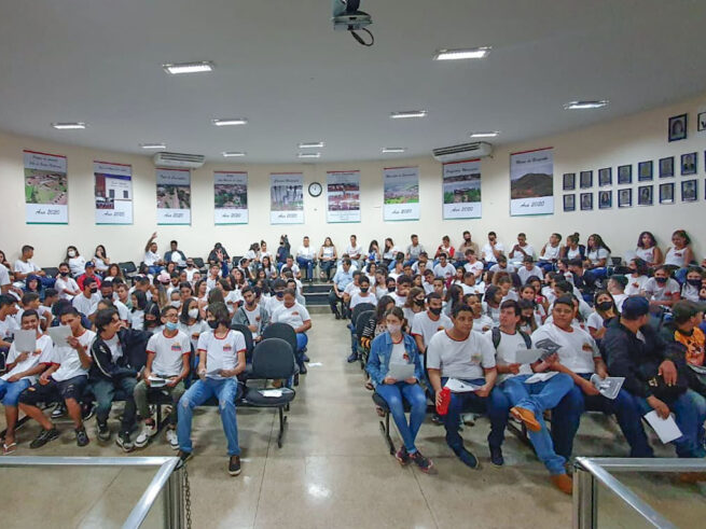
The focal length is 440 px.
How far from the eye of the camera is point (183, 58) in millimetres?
5444

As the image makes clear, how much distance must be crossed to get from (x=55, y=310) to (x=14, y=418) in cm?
122

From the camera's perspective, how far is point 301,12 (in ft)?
14.8

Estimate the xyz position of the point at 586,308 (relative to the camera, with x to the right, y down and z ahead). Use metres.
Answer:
(2.94, 0.57, 6.14)

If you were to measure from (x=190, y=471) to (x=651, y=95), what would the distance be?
9.54 meters

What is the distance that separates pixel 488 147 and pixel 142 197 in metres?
9.83

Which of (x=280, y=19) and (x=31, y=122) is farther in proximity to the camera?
(x=31, y=122)

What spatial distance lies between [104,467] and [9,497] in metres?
2.47

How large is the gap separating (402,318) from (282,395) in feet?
4.21

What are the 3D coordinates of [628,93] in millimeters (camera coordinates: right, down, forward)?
(4681, -2972, 8375)

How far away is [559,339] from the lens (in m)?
4.02

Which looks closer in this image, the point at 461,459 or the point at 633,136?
the point at 461,459

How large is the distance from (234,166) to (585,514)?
13403 mm

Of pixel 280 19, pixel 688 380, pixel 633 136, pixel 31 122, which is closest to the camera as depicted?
pixel 688 380

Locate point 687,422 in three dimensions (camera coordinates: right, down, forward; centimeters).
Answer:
(245, 119, 368)

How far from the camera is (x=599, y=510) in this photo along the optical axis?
171 cm

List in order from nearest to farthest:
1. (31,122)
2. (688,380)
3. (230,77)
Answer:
(688,380)
(230,77)
(31,122)

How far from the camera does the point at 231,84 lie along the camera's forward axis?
650 centimetres

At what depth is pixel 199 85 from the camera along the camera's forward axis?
6.46 meters

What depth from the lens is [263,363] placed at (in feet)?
14.7

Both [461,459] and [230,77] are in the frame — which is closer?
[461,459]

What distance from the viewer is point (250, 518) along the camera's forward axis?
115 inches

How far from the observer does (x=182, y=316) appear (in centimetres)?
507
